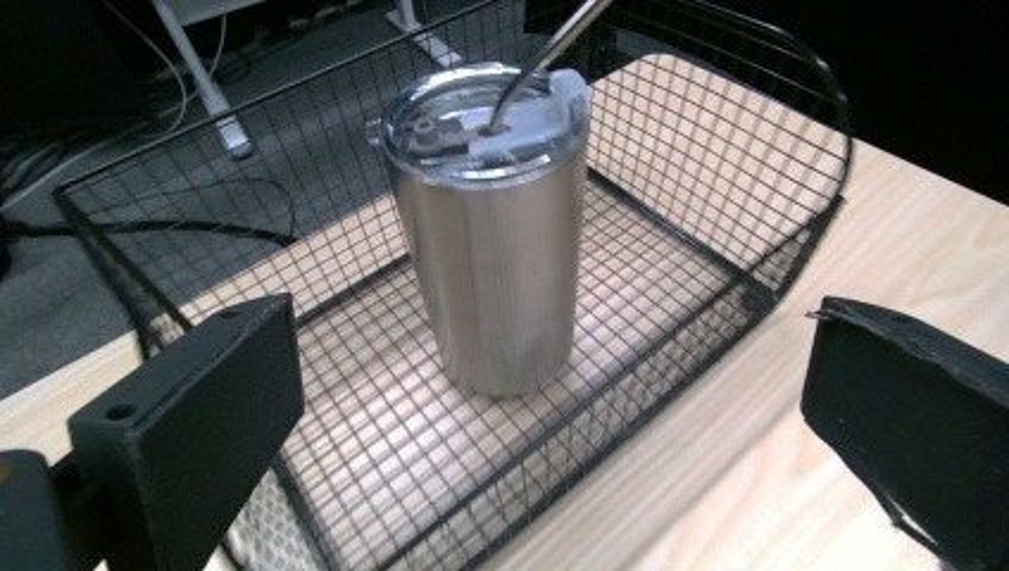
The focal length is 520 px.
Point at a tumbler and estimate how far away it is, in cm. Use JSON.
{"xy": [498, 260], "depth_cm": 21.7}
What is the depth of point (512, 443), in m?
0.301
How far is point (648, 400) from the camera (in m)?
0.312
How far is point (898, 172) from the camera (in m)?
0.429
